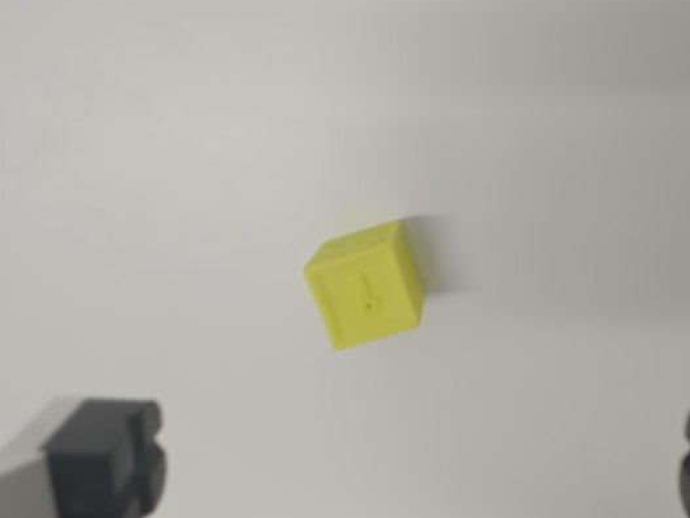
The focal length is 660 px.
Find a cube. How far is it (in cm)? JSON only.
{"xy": [367, 294], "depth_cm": 38.4}
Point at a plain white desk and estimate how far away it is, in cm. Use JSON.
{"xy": [629, 125], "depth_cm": 39.9}
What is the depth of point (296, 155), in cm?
41.1
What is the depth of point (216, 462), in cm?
47.2
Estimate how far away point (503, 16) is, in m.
0.39
